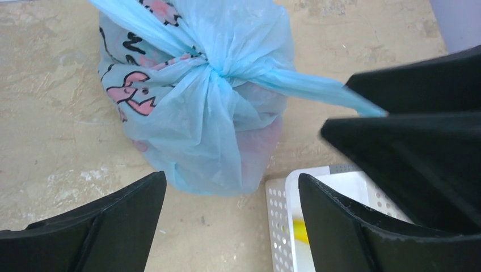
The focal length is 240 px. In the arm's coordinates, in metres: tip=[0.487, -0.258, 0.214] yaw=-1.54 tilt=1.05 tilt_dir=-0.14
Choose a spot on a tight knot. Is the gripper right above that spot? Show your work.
Tight knot: at (212, 73)
Going straight down, the gripper lands at: (206, 179)
Offset right in the picture: about -0.003 m
Offset up in the picture: about 0.095 m
Picture right, in the arm's axes = (cos(yaw), sin(yaw)) = (cos(-1.54), sin(-1.54)) = (0.031, -1.000)
Picture up, in the arm's axes = (-sin(yaw), cos(yaw)) = (1.000, 0.031)
Move = offset right * picture right + offset up * picture up = -0.003 * (0.031, -1.000) + 0.095 * (1.000, 0.031) = (0.095, 0.006) m
Goal = tip + move = (0.487, -0.258) + (0.095, 0.006) = (0.582, -0.252) m
Distance to move = sqrt(0.095^2 + 0.006^2) = 0.095 m
Lined up (within 0.02 m)? 0.095 >= 0.02, so no
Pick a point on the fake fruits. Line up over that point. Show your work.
Fake fruits: at (262, 142)
Going straight down, the gripper lands at: (206, 179)
Offset right in the picture: about 0.068 m
Offset up in the picture: about 0.045 m
Picture right, in the arm's axes = (cos(yaw), sin(yaw)) = (cos(-1.54), sin(-1.54)) = (0.031, -1.000)
Picture up, in the arm's axes = (-sin(yaw), cos(yaw)) = (1.000, 0.031)
Move = offset right * picture right + offset up * picture up = 0.068 * (0.031, -1.000) + 0.045 * (1.000, 0.031) = (0.047, -0.067) m
Goal = tip + move = (0.487, -0.258) + (0.047, -0.067) = (0.534, -0.325) m
Distance to move = sqrt(0.047^2 + (-0.067)^2) = 0.082 m
Lined up before moving (within 0.02 m)? 0.082 >= 0.02, so no
